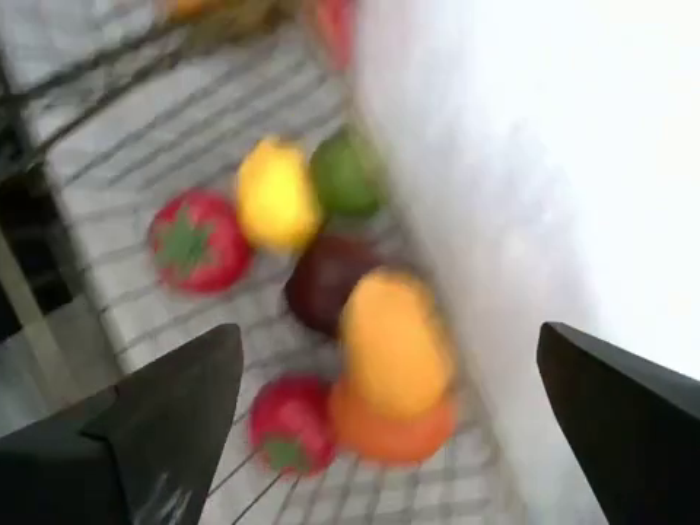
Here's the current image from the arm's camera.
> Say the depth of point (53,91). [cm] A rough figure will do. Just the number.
38
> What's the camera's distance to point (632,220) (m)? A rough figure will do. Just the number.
0.27
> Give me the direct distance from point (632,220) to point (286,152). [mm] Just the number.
205
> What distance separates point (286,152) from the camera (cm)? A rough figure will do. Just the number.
29
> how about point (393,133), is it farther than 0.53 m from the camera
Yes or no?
no
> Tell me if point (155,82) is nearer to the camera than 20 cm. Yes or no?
no
